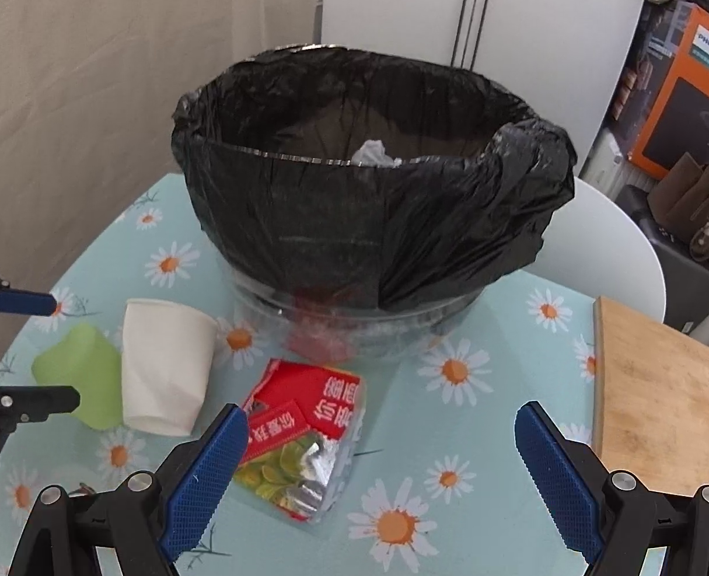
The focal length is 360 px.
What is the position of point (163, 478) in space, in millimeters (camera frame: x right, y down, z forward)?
(-49, 46, 71)

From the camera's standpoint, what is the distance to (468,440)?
247 millimetres

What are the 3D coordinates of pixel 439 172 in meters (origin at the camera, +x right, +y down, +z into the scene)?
(0.031, -0.044, 0.127)

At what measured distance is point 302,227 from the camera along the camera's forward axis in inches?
6.15

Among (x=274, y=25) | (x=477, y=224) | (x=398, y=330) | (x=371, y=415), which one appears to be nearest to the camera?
(x=477, y=224)

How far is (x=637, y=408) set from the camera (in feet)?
0.79

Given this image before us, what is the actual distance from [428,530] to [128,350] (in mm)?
245

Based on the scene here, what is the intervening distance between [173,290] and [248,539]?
24.1 centimetres

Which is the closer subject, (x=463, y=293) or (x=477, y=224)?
(x=477, y=224)

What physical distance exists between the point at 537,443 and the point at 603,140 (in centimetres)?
123.0

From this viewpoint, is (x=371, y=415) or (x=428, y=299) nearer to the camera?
(x=428, y=299)

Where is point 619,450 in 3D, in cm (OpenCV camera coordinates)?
(22.1, 13.4, 21.7)

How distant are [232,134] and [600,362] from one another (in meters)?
0.39

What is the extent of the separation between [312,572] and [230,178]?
238 millimetres

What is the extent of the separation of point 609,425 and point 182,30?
0.94 m

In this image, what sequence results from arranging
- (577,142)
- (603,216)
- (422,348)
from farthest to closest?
(577,142), (603,216), (422,348)

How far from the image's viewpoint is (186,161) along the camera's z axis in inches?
6.71

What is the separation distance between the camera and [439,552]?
0.19 m

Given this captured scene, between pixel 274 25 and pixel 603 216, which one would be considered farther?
pixel 274 25

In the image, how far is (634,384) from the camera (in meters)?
0.26

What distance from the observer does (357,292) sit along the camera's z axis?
178mm

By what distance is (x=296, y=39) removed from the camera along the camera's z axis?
37.05 inches

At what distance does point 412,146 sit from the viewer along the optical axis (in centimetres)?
34.0
